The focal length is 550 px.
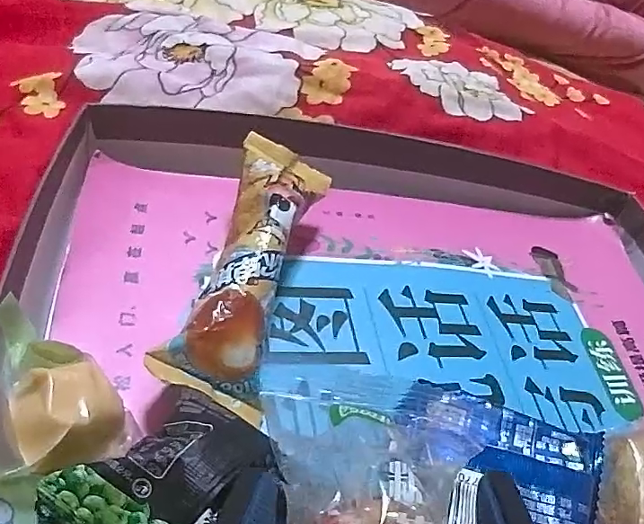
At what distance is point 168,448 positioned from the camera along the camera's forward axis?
11.7cm

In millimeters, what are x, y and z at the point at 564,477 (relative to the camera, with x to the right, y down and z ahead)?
(70, 62, 141)

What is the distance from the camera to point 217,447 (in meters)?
0.122

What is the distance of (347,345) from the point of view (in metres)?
0.195

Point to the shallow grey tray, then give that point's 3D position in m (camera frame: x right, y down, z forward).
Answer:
(29, 255), at (-0.096, -0.005, 0.164)

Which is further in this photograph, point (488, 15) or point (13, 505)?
point (488, 15)

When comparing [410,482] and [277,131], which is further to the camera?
[277,131]

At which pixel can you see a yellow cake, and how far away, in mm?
(51, 417), 116 mm

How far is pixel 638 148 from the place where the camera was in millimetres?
410

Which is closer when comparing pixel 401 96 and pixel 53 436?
pixel 53 436

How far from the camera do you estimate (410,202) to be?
10.69 inches

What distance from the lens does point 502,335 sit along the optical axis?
218mm

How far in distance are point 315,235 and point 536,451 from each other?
0.427ft

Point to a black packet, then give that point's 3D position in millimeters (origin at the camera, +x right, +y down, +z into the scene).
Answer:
(177, 453), at (-33, 42, 117)

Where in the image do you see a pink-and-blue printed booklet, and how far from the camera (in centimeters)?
(437, 318), 21.6 centimeters

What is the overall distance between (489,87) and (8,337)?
37.0cm

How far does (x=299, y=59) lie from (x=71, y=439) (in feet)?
0.894

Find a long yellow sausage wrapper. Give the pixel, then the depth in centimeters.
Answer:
(249, 264), 17.3 centimeters

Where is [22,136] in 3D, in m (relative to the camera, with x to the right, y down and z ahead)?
(-0.148, -0.066, 0.241)

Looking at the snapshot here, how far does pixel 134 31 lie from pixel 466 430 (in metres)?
0.315

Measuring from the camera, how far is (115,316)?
17.9cm

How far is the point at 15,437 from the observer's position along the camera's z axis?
0.112m
